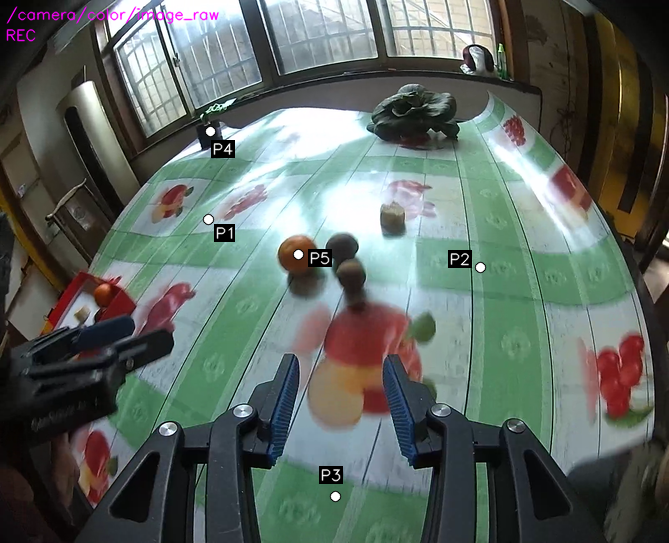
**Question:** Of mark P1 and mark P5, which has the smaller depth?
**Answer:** Out of mark P1 and mark P5, closest to the camera is mark P5.

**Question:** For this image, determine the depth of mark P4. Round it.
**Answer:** In this image, the depth of mark P4 is roughly 45 centimetres.

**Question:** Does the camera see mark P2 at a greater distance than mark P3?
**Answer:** Yes

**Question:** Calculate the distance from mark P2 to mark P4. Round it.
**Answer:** A string stretched from mark P2 to mark P4 would measure 60 centimetres.

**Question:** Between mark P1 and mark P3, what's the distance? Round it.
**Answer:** Mark P1 and mark P3 are 36 centimetres apart.

